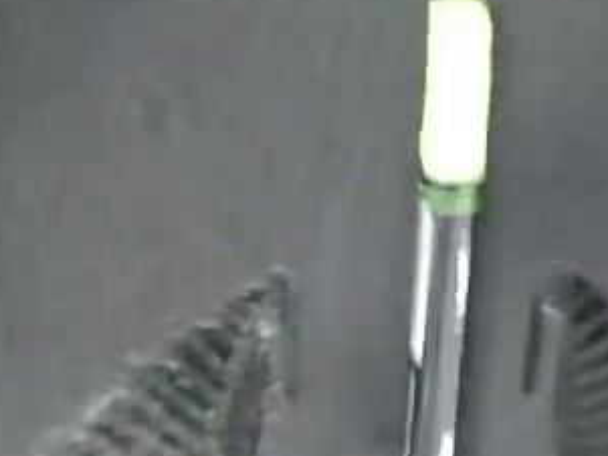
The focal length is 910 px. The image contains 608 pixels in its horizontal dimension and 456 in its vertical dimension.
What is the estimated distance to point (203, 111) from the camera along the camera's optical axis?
154mm

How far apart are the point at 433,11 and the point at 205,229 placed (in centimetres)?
5.5

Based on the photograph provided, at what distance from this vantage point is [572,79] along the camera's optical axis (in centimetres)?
14.7

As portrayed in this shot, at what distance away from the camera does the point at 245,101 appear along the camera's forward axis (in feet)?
0.500

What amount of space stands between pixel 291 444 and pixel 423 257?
0.157 ft

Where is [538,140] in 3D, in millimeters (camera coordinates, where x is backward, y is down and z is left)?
(-152, -15, -39)

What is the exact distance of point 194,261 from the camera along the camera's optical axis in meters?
0.165

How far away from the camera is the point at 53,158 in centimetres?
15.9

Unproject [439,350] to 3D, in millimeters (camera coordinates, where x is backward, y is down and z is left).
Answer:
(-162, 22, -24)

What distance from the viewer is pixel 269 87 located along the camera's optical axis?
15.1 cm

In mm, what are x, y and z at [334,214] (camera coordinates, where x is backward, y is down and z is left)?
(-160, -2, -5)

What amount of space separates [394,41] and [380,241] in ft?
0.117

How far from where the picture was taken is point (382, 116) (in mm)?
152

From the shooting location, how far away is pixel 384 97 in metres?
0.151

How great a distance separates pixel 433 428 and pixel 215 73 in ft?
0.242

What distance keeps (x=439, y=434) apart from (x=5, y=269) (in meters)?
0.083

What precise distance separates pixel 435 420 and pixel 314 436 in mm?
26

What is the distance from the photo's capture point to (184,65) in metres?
0.151
